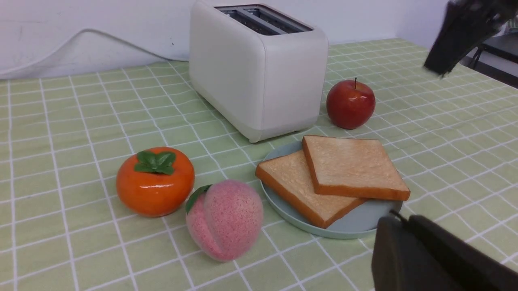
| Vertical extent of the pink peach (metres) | 0.07 |
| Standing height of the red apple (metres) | 0.07 |
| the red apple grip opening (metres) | 0.08 |
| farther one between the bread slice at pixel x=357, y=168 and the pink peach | bread slice |
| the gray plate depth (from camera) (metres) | 0.44 |
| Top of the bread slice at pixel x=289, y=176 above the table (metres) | 0.04 |
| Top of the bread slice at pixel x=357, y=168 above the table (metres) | 0.04 |
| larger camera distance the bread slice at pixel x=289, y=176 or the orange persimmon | bread slice |
